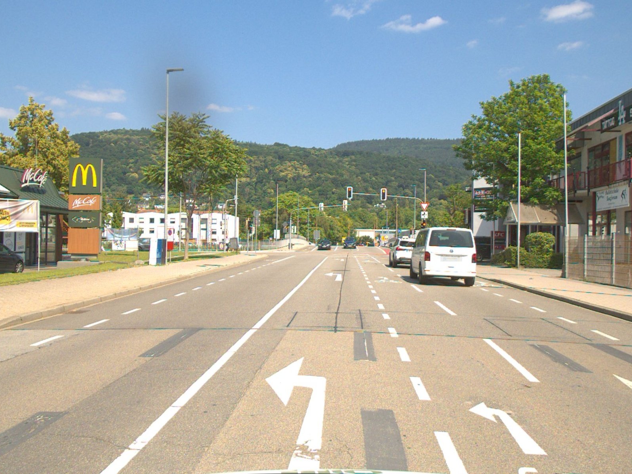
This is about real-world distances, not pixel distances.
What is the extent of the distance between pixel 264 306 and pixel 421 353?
607 centimetres

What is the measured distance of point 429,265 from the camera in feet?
72.1

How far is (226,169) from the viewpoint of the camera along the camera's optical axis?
3783 cm

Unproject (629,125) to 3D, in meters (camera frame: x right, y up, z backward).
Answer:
(16.43, 5.57, -33.97)

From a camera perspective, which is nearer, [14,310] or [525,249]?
[14,310]

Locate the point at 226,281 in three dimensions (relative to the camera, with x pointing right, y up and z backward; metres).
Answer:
(-3.20, -1.50, -22.68)

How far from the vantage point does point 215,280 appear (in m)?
22.6

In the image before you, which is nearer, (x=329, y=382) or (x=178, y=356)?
(x=329, y=382)

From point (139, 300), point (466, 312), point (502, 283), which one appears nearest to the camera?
point (466, 312)

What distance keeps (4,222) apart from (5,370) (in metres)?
14.0

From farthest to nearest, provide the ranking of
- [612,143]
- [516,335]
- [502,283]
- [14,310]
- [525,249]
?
1. [525,249]
2. [612,143]
3. [502,283]
4. [14,310]
5. [516,335]

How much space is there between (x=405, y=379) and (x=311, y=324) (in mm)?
4401

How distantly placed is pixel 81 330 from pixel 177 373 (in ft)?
14.3

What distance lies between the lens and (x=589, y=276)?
79.0 ft

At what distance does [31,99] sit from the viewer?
2191 inches

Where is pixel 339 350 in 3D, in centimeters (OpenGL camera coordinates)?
(32, -147, -871)

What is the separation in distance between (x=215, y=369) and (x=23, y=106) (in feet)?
178

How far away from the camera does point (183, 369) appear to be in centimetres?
742

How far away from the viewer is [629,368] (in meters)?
8.22

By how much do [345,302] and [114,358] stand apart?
301 inches

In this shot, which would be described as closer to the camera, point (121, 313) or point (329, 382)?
point (329, 382)

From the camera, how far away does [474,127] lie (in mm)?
38842

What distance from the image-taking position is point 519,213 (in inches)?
1381
